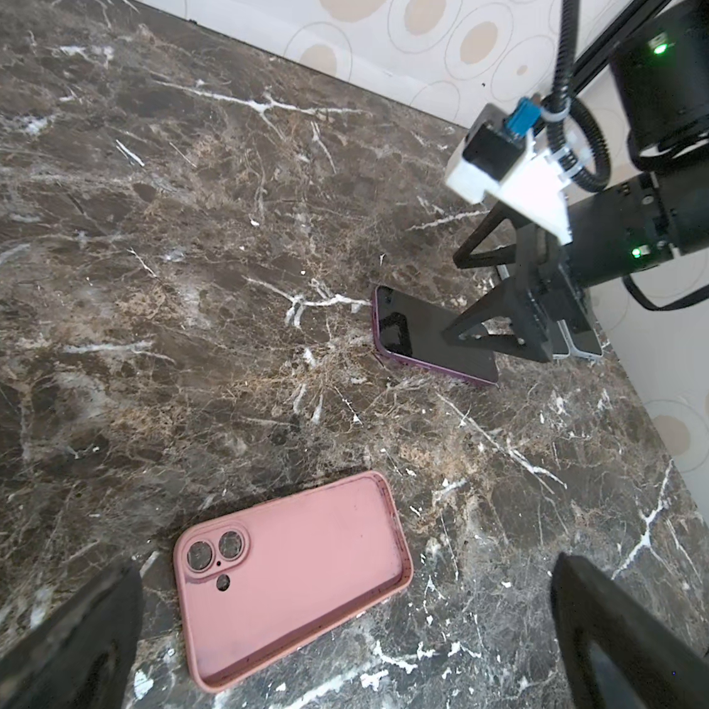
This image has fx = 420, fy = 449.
fingertips to the soft pink silicone phone case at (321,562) - 7.4 in
